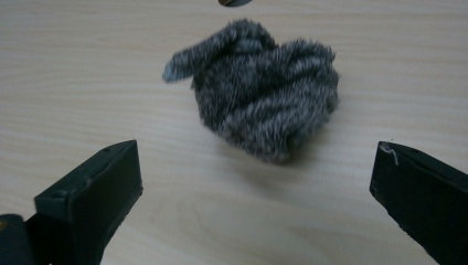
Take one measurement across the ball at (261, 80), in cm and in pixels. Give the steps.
Actual size ≈ 9.0 cm
Opposite edges: (214, 34), (314, 132)
Size in pixels = √((314 - 214)² + (132 - 34)²) = 140 px
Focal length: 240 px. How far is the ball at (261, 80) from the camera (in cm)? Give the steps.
Depth = focal length · actual size / size in pixels = 240 · 9.0 / 140 = 15.4 cm
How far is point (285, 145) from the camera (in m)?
0.15
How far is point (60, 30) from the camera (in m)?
0.34
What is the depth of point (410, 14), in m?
0.23
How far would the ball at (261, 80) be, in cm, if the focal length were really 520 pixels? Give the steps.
Depth = focal length · actual size / size in pixels = 520 · 9.0 / 140 = 33.4 cm
